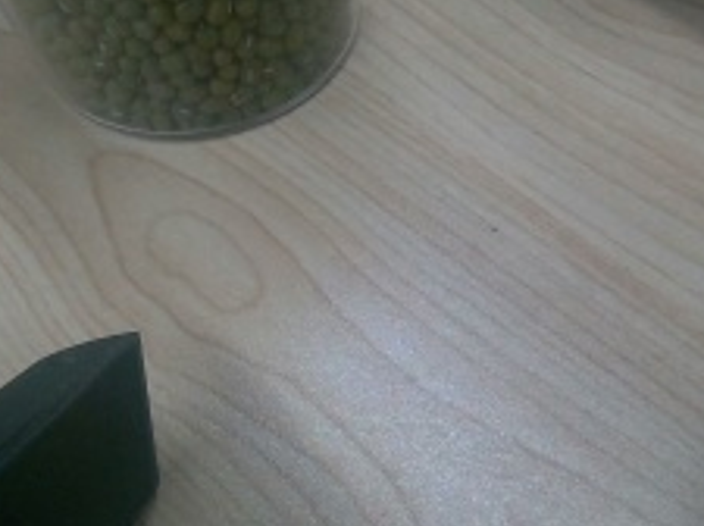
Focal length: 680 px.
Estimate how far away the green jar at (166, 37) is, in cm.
11.1
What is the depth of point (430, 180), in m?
0.114
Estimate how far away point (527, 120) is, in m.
0.119
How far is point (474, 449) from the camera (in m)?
0.093
